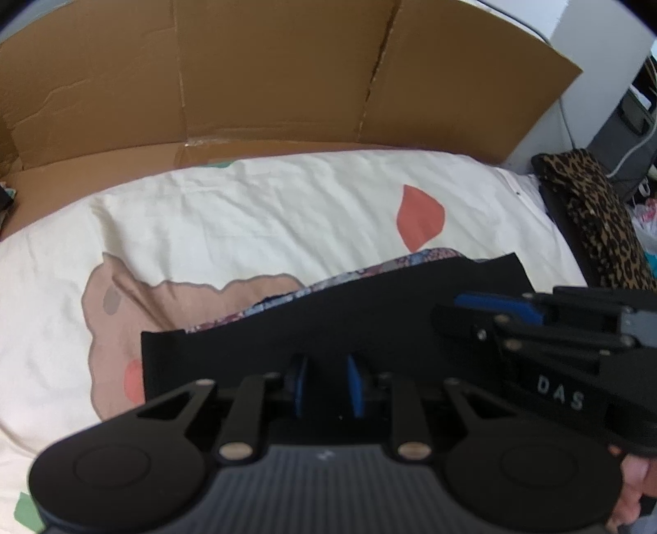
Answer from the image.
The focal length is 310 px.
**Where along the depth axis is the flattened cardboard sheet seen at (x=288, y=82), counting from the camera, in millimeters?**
about 257 millimeters

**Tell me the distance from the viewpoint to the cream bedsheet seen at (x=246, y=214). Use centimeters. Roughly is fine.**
about 24 centimeters

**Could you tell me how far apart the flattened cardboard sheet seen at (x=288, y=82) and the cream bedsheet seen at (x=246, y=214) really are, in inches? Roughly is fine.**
about 6 inches

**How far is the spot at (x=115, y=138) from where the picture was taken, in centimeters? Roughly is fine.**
about 27 centimeters

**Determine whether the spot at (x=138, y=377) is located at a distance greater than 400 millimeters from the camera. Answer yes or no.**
no

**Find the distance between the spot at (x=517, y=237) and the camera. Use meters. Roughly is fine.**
about 0.27 meters

